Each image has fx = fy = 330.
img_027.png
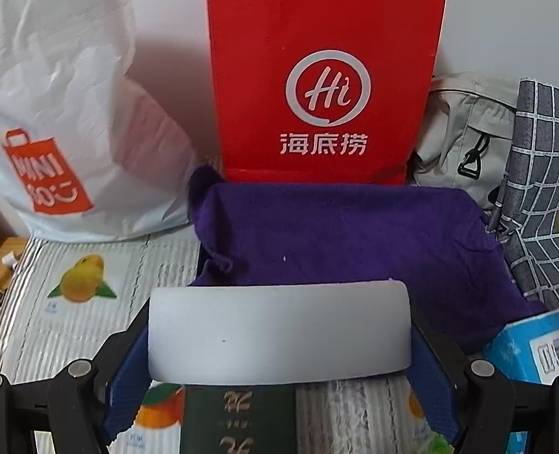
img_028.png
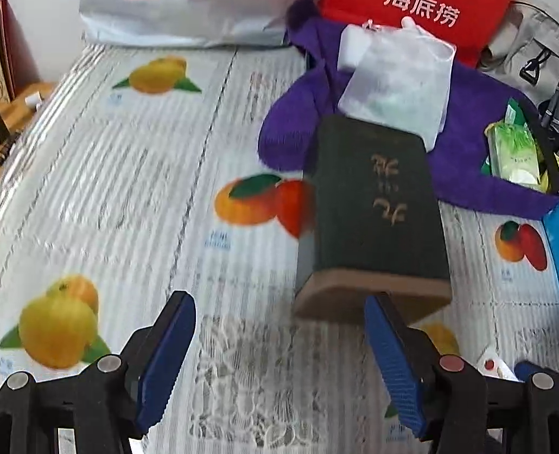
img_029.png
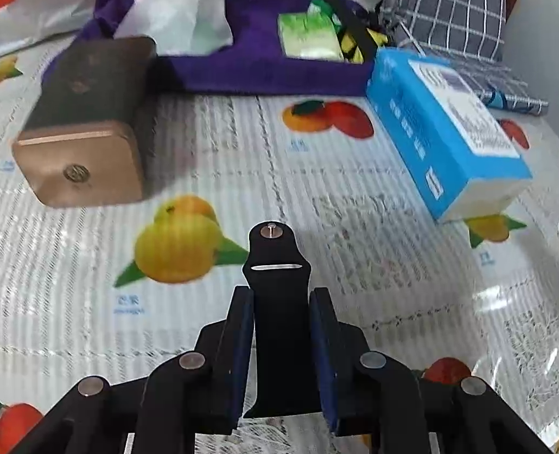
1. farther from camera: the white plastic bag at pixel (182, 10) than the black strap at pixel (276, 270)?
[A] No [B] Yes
B
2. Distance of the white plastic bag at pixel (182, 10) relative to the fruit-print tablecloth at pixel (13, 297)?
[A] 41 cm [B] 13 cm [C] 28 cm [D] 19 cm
C
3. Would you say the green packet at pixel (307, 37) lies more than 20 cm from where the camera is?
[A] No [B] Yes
B
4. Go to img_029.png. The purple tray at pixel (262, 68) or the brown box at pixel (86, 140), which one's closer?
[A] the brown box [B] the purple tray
A
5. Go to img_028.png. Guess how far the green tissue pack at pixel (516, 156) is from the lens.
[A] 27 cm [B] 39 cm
A
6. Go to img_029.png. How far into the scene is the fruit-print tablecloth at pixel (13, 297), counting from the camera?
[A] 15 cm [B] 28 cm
A
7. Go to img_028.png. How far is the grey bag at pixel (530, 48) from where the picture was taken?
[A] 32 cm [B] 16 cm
A
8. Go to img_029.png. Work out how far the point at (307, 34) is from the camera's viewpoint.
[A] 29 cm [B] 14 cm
A
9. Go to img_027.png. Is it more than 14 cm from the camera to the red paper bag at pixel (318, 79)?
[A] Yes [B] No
A
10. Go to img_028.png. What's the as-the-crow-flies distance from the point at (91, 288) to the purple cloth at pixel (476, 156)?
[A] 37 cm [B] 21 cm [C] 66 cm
A
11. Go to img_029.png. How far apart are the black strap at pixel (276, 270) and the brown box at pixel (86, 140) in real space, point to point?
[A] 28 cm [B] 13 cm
B
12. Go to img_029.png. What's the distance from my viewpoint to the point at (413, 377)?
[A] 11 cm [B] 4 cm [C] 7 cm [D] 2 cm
C
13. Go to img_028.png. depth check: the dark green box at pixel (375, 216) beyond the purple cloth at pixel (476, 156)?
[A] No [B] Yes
A
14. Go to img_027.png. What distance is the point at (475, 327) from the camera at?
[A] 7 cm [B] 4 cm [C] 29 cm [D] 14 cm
C
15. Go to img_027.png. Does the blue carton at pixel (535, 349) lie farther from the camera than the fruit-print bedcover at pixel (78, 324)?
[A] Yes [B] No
B
